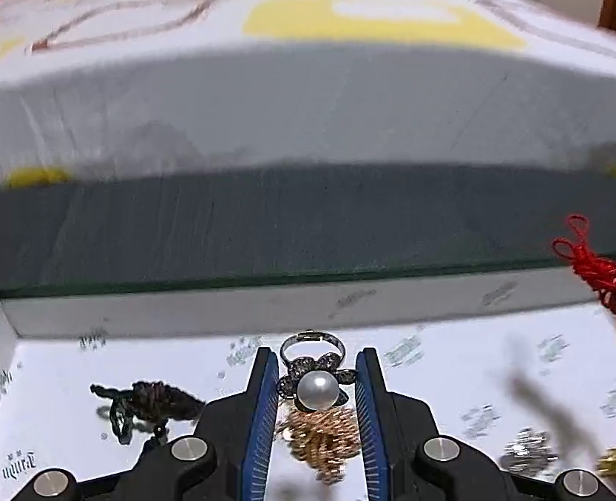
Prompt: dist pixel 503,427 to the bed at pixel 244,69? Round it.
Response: 30 cm

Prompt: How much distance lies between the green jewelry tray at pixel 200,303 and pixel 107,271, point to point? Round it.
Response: 11 cm

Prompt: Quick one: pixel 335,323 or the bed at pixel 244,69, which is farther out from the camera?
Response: the bed at pixel 244,69

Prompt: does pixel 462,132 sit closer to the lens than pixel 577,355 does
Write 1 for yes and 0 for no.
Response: 0

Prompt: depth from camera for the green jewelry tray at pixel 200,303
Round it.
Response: 20 cm

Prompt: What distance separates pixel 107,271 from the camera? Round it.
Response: 27 cm

